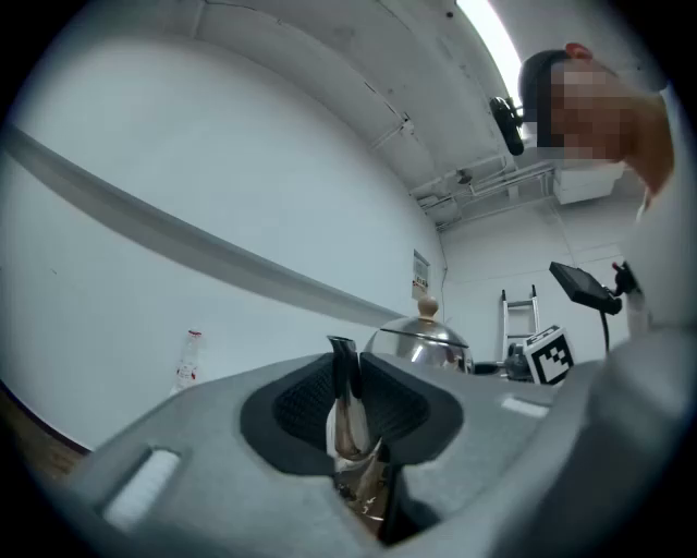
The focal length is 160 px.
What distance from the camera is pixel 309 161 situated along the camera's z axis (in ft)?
2.893

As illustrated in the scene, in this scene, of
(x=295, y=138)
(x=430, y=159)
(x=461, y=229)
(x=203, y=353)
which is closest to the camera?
(x=203, y=353)

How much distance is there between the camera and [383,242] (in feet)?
4.104

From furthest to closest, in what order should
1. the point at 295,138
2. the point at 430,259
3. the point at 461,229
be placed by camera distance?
1. the point at 461,229
2. the point at 430,259
3. the point at 295,138

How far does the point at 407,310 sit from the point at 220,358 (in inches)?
53.15

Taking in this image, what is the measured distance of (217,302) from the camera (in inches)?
25.20

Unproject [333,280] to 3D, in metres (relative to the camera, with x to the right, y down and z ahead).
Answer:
(-0.084, 0.018, 0.896)

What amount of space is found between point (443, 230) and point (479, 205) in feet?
2.055

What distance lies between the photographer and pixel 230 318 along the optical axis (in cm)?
67.0

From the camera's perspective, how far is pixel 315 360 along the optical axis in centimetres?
9.8

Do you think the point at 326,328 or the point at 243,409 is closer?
the point at 243,409

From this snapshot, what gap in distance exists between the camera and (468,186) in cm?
152.6

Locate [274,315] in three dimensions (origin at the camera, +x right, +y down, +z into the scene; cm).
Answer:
(-39.3, 20.3, 81.6)

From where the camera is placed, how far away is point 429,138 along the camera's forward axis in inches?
47.53

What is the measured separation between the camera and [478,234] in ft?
6.012

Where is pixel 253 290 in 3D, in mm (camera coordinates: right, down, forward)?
(-482, 66, 757)

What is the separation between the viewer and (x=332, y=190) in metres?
0.975

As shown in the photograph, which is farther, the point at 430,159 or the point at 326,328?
the point at 430,159

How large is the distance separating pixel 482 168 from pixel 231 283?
8.255 feet

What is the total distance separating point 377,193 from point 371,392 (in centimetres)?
146.3

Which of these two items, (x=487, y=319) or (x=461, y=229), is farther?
(x=461, y=229)

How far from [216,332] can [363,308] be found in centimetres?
95.3

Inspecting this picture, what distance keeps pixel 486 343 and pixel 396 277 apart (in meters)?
1.333
